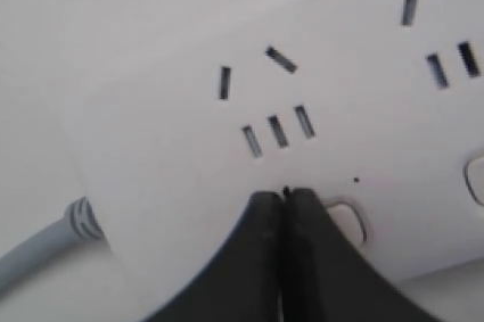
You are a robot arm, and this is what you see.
Is the switch at pixel 350,221 to the gripper's left or to its right? Tell me briefly.
Answer:
From what I can see, right.
Is the power strip at pixel 398,104 to the gripper's left or to its right? Tell me briefly.
Answer:
From what I can see, right.
up/down in my cam frame to face the power strip at pixel 398,104
Tell me briefly.
Answer:
Up in the wrist-cam view.
What is the distance between the camera and the power strip at pixel 398,104? Tell me briefly.
Answer:
12.1 centimetres.
on the wrist cam picture how far up or down is the switch at pixel 350,221 from where the fingers aim
Tell me briefly.
Answer:
Target offset 0.8 centimetres up.
